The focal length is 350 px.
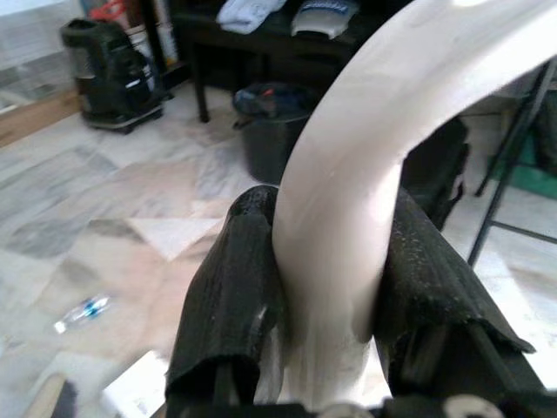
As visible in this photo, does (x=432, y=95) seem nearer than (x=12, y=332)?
Yes

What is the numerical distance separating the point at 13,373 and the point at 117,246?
35.7 centimetres

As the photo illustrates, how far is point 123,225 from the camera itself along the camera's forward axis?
1.041 metres

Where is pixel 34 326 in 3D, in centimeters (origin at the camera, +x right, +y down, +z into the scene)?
(-58.3, 29.5, 82.4)

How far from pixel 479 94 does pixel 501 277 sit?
1.024 meters

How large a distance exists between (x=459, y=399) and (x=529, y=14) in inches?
2.99

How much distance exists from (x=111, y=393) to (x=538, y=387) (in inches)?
31.89

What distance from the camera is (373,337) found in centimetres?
7.7

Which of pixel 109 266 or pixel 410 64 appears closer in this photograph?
pixel 410 64

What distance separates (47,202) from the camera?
1.120m

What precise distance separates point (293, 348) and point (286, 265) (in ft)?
0.074

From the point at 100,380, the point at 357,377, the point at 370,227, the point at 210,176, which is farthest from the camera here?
the point at 210,176

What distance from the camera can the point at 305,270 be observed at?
0.060 meters

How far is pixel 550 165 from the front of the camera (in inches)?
27.05

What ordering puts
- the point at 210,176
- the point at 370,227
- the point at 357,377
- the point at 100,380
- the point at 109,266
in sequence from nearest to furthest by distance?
the point at 370,227 < the point at 357,377 < the point at 100,380 < the point at 109,266 < the point at 210,176

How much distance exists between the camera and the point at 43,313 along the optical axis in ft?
2.770

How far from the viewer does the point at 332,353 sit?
0.236 ft

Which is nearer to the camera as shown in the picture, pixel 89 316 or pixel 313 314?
pixel 313 314

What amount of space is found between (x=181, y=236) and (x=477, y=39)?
100.8cm

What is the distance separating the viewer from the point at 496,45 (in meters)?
0.063

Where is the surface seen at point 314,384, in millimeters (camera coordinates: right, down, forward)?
(8, 41, 79)

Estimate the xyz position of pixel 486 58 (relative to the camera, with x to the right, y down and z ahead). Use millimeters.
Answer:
(38, -26, 64)

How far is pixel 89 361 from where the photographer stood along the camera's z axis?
2.536 feet
